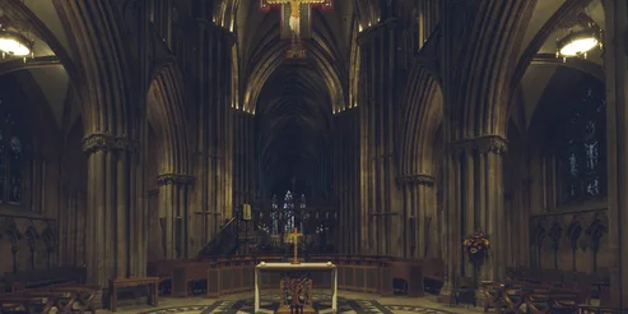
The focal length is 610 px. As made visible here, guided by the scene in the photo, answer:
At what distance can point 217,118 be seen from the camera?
96.5ft

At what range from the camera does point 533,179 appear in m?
26.0

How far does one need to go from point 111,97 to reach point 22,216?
30.9 ft

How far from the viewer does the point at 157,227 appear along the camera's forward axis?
29428 mm

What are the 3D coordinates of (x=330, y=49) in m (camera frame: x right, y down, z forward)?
(1.09, -7.14, 40.74)

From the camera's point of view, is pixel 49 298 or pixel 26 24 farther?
pixel 26 24

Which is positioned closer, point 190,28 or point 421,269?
point 421,269

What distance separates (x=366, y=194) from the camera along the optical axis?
29654 mm

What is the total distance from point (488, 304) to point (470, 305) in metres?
1.98

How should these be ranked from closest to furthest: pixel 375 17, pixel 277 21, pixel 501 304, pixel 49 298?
pixel 49 298
pixel 501 304
pixel 375 17
pixel 277 21

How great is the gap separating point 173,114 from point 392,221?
10.8 meters

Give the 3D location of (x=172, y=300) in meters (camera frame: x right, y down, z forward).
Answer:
(-4.39, 4.44, 18.82)

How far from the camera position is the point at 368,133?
98.2 feet

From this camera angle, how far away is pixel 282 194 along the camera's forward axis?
3071 inches

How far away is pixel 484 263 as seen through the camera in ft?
56.0

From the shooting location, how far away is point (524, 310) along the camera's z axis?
1392 cm

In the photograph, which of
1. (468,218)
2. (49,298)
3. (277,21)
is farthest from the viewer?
(277,21)

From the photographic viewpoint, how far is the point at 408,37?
27.9 metres

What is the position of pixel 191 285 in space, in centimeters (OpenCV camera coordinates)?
(-421, 440, 2089)

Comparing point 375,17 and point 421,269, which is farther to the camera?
point 375,17

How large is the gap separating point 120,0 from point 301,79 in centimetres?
3438

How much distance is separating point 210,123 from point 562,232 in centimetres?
1604

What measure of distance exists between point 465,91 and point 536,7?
3.01 meters
